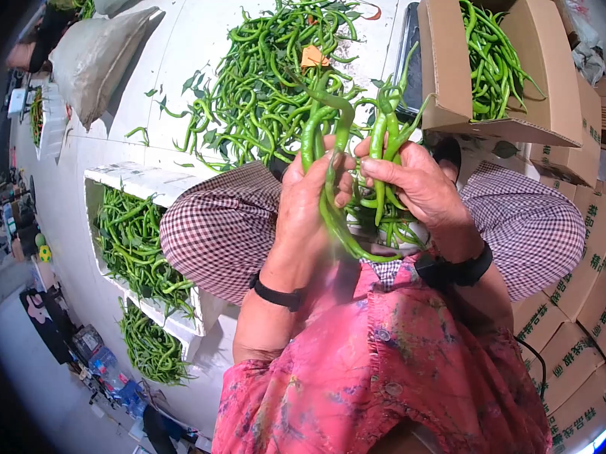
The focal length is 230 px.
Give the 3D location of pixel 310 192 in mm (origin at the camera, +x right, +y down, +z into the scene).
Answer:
(8, -34, 230)

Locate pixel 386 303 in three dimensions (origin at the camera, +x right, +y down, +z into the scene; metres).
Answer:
(0.095, 0.091, 0.247)

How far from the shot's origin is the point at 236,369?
26.9cm

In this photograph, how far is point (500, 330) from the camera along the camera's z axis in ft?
0.664

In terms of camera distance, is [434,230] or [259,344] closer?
[434,230]

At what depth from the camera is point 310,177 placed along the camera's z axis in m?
0.233

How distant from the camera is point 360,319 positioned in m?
0.247

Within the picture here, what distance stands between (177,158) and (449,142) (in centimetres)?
86.8

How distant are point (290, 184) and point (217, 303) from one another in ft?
1.922

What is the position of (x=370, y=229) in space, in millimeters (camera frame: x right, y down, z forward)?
(189, 7, 633)

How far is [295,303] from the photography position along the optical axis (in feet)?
0.951

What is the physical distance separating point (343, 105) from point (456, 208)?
0.162 metres

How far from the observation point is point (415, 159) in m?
0.225

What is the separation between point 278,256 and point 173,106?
2.388 ft

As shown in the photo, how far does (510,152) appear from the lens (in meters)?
0.483

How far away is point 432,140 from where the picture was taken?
1.756 feet

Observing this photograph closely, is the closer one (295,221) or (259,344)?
(295,221)

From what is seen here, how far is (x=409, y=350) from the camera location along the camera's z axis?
196mm

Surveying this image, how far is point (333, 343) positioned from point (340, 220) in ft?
0.468

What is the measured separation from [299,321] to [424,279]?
22.0cm
